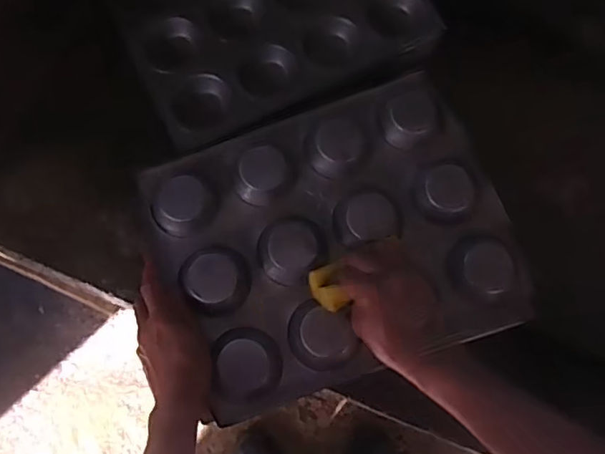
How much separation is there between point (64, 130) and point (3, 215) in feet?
0.37

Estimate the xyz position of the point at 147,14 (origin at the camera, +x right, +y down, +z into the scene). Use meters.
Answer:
(-0.171, -0.234, 0.598)

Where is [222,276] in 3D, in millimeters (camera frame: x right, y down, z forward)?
(-76, 46, 513)

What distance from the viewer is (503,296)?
1.729ft

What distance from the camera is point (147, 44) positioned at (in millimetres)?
594

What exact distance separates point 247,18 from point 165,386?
1.295ft

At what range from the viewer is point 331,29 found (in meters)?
0.60

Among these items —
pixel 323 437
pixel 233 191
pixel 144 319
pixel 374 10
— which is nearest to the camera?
pixel 144 319

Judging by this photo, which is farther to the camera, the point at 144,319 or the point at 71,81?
the point at 71,81

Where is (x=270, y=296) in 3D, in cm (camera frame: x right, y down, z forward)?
(-3.1, 6.6, 52.1)

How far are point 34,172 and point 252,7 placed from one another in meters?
0.29

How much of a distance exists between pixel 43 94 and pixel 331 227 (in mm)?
335

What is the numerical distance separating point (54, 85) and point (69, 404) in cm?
93.3

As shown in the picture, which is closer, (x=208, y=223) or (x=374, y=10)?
(x=208, y=223)

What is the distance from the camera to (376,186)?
0.55 m

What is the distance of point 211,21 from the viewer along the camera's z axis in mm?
599

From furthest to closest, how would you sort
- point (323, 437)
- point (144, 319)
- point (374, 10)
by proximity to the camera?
point (323, 437) → point (374, 10) → point (144, 319)

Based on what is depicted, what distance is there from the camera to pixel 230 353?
492 mm

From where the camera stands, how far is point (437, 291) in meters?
0.52

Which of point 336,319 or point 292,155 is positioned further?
point 292,155

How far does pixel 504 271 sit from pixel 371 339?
150 mm

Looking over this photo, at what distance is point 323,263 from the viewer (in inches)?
20.30

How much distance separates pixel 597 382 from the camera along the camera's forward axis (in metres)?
0.58
